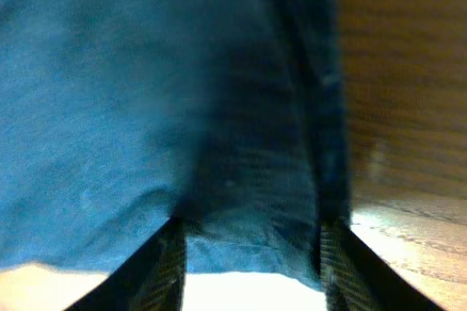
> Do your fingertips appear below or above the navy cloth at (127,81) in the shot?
below
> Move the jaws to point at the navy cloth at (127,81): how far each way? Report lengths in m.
0.037 m to the left, then 0.038 m up
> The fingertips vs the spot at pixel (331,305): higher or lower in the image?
higher
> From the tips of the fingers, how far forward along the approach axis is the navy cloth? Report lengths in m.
~0.027 m
